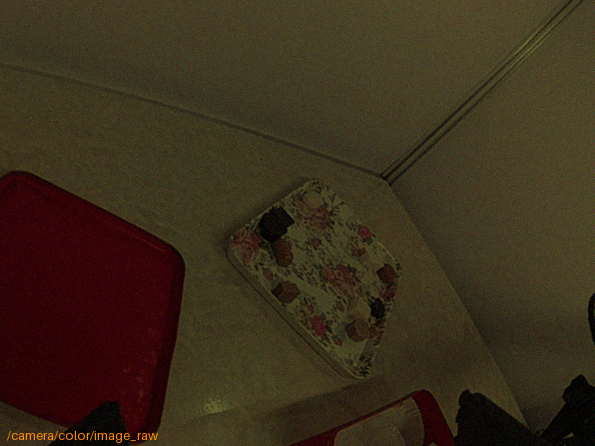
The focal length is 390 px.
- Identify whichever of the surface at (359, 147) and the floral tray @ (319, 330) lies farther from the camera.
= surface at (359, 147)
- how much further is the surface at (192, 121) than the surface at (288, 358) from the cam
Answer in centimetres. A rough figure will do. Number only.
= 16
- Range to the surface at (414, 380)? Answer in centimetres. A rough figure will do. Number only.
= 48
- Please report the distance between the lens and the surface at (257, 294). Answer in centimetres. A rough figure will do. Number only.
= 40
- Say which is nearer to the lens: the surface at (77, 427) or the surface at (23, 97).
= surface at (77, 427)
